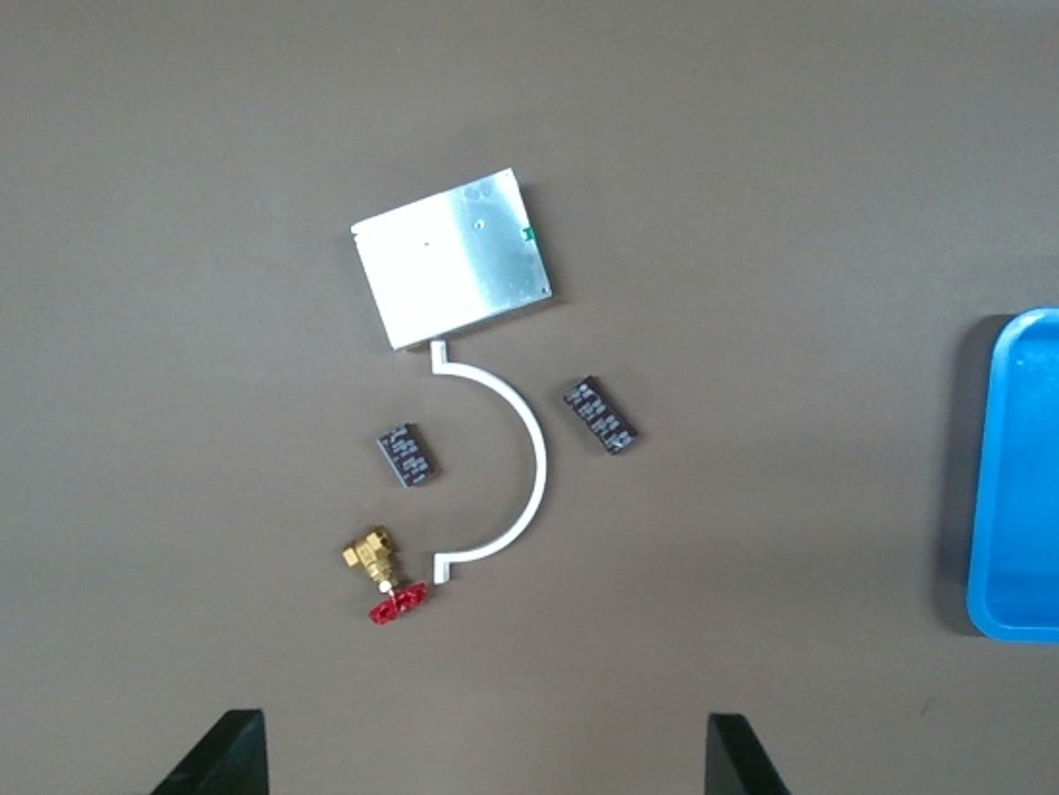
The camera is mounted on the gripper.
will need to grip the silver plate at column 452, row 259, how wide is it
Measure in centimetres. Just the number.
12.9
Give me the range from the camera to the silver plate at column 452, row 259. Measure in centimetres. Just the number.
56.7
